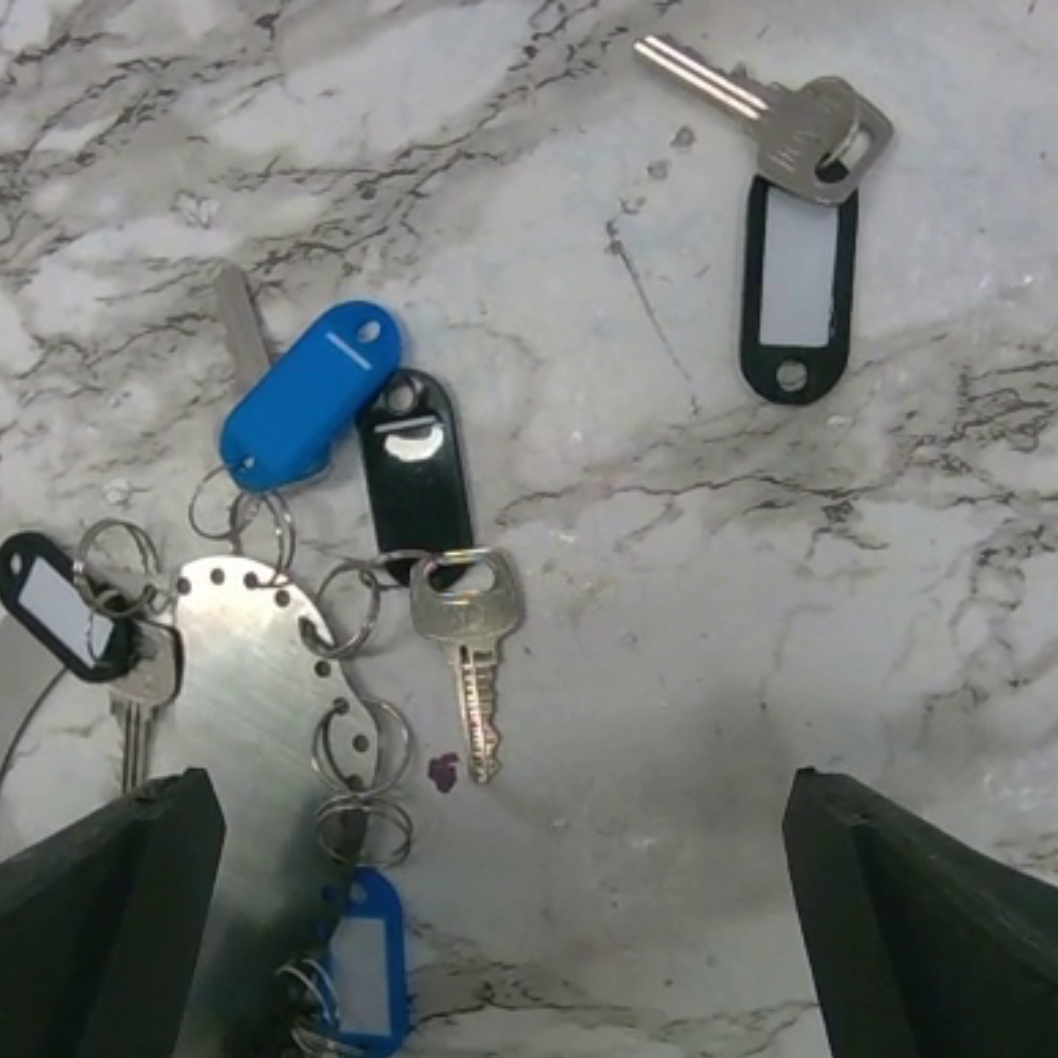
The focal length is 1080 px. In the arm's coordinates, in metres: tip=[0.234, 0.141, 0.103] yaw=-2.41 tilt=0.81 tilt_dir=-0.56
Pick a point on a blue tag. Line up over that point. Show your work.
Blue tag: pixel (277, 436)
Where the gripper would land: (630, 711)
Gap right in the image ≈ -0.074 m
Gap up in the image ≈ 0.061 m
Image right, in the arm's axes = (cos(yaw), sin(yaw)) = (cos(-2.41), sin(-2.41)) = (-0.744, -0.668)
Image up, in the arm's axes = (-sin(yaw), cos(yaw)) = (0.668, -0.744)
Move = gap right * image right + gap up * image up = -0.074 * (-0.744, -0.668) + 0.061 * (0.668, -0.744) = (0.096, 0.004) m
New position = tip + move = (0.234, 0.141) + (0.096, 0.004) = (0.330, 0.145) m
Length of the move = sqrt(0.096^2 + 0.004^2) = 0.096 m
Lined up before moving (within 0.02 m)? 0.096 >= 0.02, so no
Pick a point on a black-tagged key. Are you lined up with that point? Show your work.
Black-tagged key: pixel (34, 572)
Where the gripper would land: (630, 711)
Gap right in the image ≈ -0.150 m
Gap up in the image ≈ 0.032 m
Image right, in the arm's axes = (cos(yaw), sin(yaw)) = (cos(-2.41), sin(-2.41)) = (-0.744, -0.668)
Image up, in the arm's axes = (-sin(yaw), cos(yaw)) = (0.668, -0.744)
Move = gap right * image right + gap up * image up = -0.150 * (-0.744, -0.668) + 0.032 * (0.668, -0.744) = (0.133, 0.076) m
New position = tip + move = (0.234, 0.141) + (0.133, 0.076) = (0.367, 0.217) m
Length of the move = sqrt(0.133^2 + 0.076^2) = 0.153 m
Lined up (within 0.02 m)? 0.153 >= 0.02, so no
